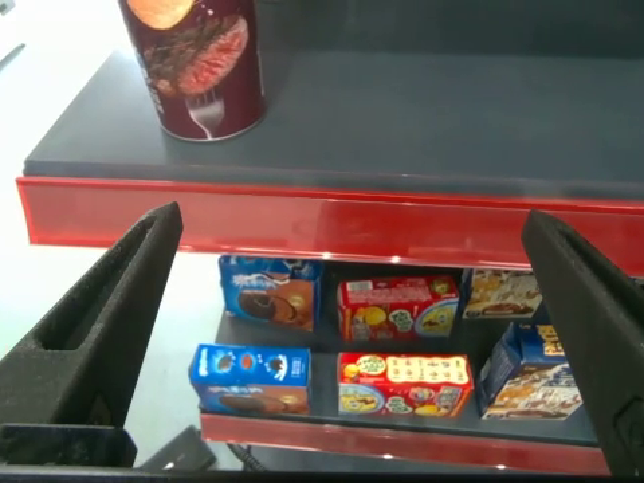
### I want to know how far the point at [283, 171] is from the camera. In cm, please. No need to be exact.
23 cm

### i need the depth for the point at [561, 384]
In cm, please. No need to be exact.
46 cm

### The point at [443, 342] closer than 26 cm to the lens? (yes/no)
no

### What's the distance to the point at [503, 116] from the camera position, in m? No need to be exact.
0.26 m

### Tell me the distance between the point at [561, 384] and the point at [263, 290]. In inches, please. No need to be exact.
14 in

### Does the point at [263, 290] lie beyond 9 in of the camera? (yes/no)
yes

